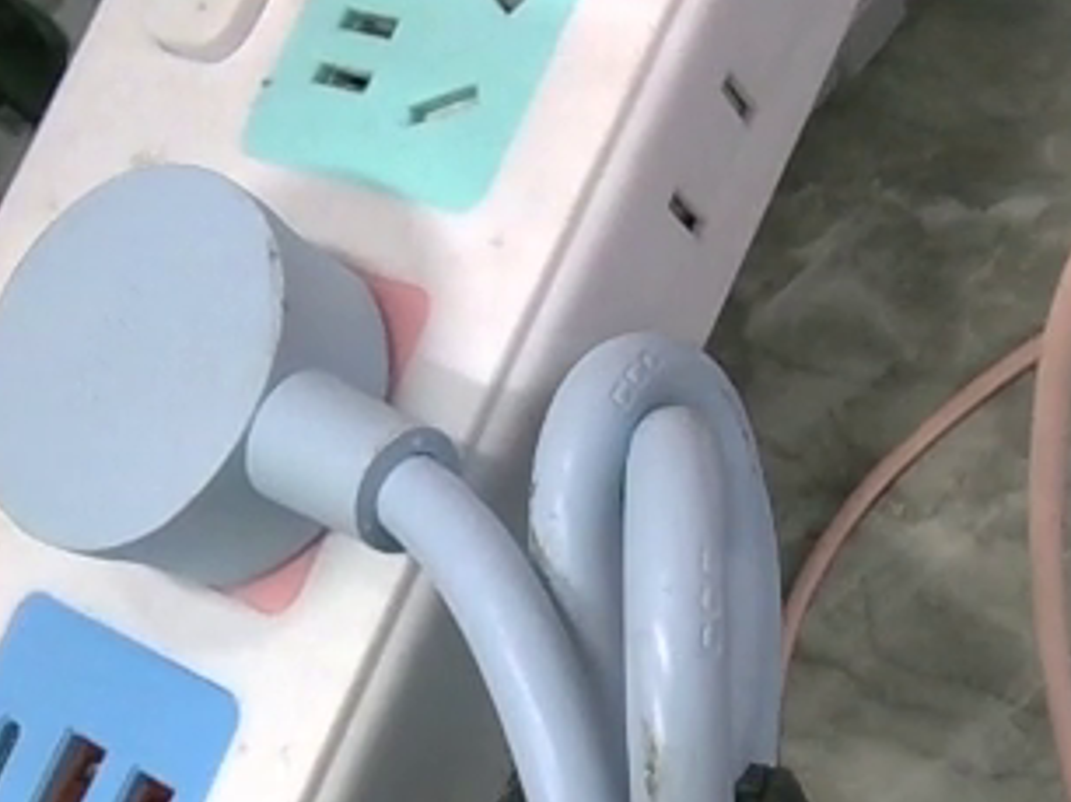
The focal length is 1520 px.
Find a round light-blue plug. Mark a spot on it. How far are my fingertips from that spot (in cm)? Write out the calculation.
Where the fingertips would meet: at (665, 797), depth ≈ 14.9 cm
Round light-blue plug: at (176, 299), depth ≈ 13.3 cm
Forward = object depth − fingertip depth = 13.3 − 14.9 = -1.6 cm
Right of the fingertips ≈ -4.2 cm
Down from the fingertips ≈ -4.6 cm
Total distance = √(forward² + right² + down²) = √((-1.6)² + (-4.2)² + (-4.6)²) = 6.4 cm
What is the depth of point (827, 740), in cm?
22.4
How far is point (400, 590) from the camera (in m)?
0.139
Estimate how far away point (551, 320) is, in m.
0.143
